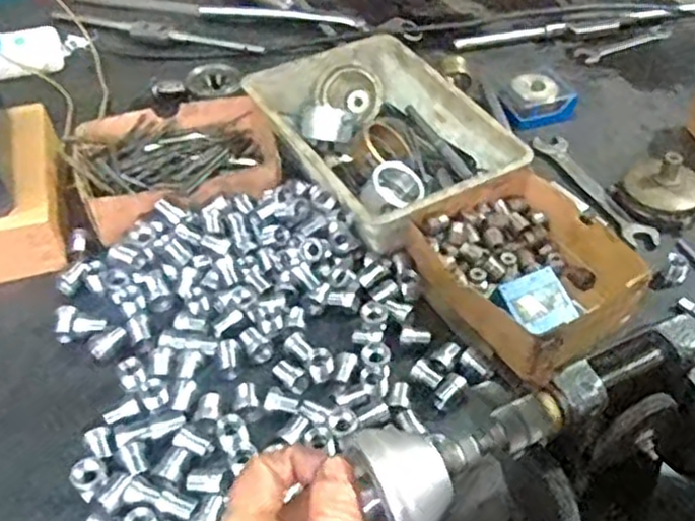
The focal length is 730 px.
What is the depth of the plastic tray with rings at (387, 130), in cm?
68.8
